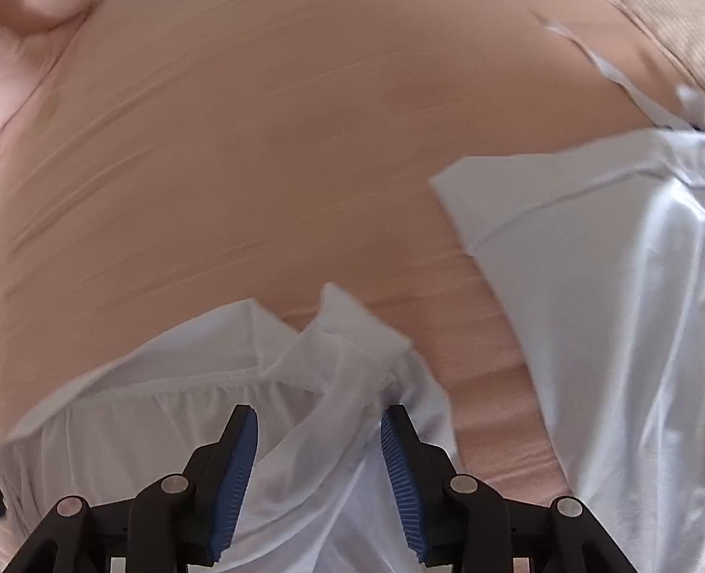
Quick one: depth of the spot at pixel <518, 460>? 0.133 metres
Tell me the distance from the camera to the spot at pixel <295, 545>. 0.124 metres
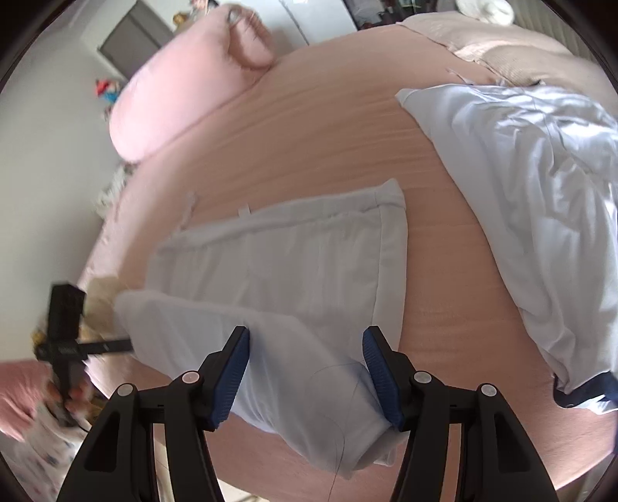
Quick one: depth of the spot at pixel <297, 297>? 0.202 metres
Tell me the distance from the camera to the spot at pixel <305, 412>. 0.087 metres
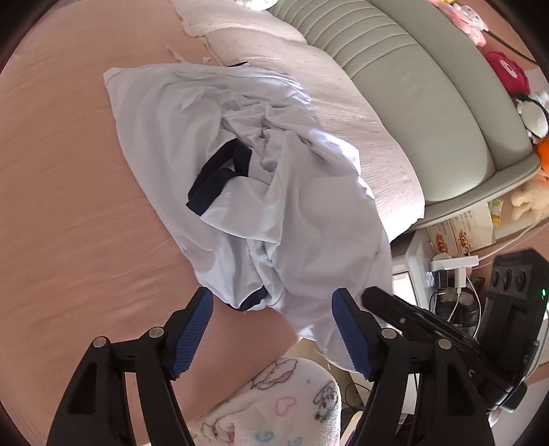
Quick one: depth of the spot at pixel <257, 337>? 0.242 metres
Tell me the distance from the camera to the spot at pixel <333, 164>. 0.239 metres
